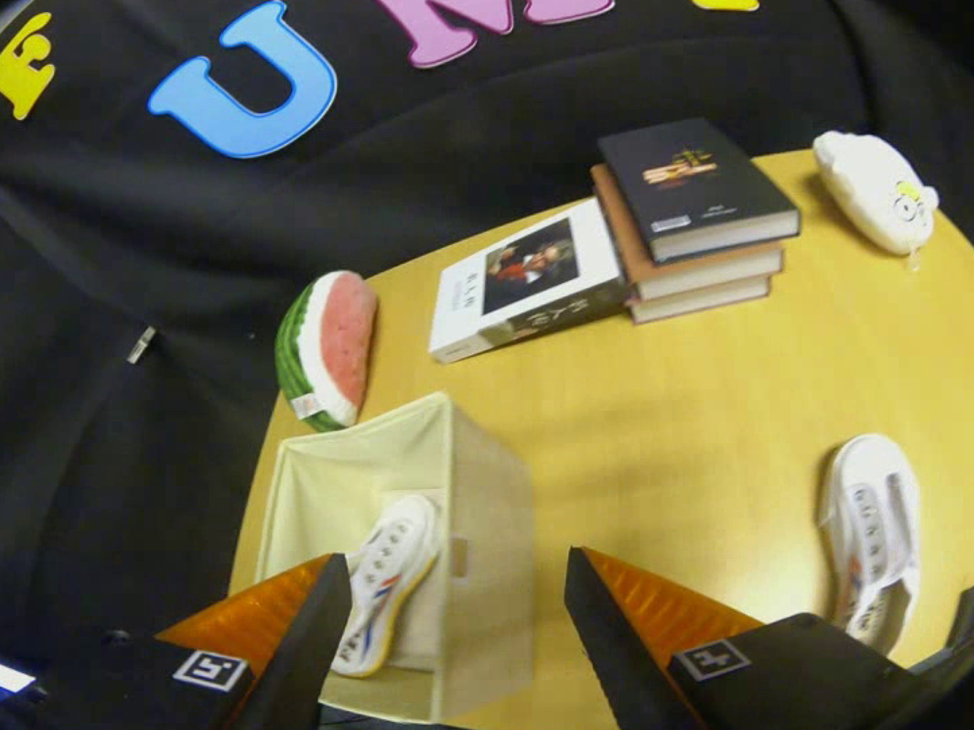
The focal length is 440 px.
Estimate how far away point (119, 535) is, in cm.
69.8
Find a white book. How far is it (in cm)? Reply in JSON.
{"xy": [527, 280], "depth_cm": 52.0}
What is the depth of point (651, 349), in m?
0.453
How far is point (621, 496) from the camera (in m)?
0.391
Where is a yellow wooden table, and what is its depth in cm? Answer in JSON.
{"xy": [689, 422], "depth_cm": 39.0}
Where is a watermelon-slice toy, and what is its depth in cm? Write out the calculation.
Pixel: (329, 348)
Edges: (276, 343), (370, 356)
Size in the image = √((370 - 276)² + (356 - 343)²) = 95 px
Real size ≈ 13.9 cm
Distance from the camera = focal length · real size / size in the image = 440 · 13.9 / 95 = 64.4 cm
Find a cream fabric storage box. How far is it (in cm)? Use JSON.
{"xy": [466, 489], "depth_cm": 31.0}
